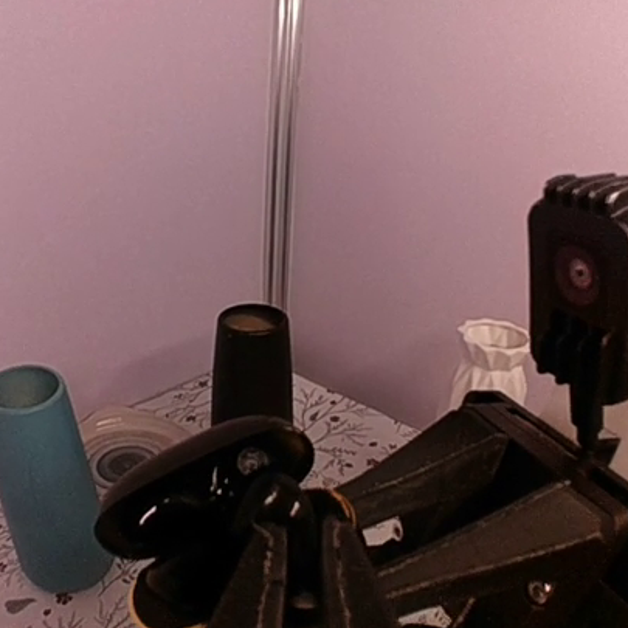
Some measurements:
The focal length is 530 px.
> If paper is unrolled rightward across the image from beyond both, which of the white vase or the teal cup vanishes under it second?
the white vase
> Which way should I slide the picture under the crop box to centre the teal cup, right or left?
right
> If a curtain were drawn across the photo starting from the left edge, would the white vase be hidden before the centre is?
no
